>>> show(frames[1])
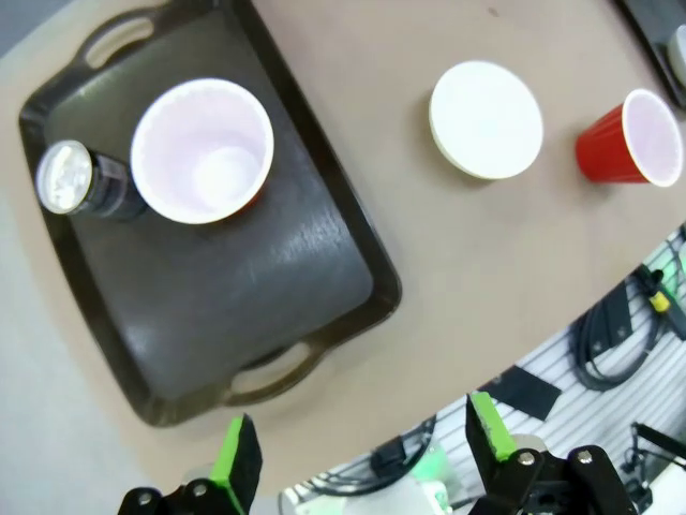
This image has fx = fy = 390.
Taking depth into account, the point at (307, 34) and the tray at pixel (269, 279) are 25.0 cm apart.
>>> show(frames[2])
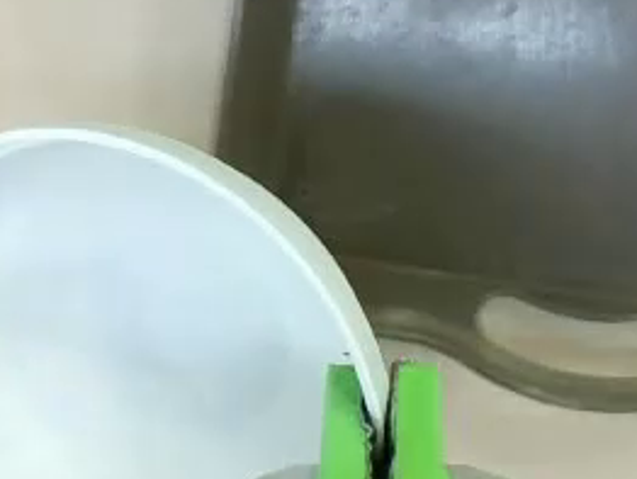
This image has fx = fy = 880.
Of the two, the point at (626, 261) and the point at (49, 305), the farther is the point at (626, 261).
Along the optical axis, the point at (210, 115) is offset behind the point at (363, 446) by 19.1 cm.
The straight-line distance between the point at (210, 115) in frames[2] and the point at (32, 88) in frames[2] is 7.2 cm.
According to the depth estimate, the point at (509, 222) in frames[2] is 32.1 cm from the camera.
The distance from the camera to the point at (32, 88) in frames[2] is 32.8 cm.
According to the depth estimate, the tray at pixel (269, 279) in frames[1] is 35.5 cm from the camera.
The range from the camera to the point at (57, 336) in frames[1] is 33.8 cm.
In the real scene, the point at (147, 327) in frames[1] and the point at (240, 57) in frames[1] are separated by 28.0 cm, point to point.
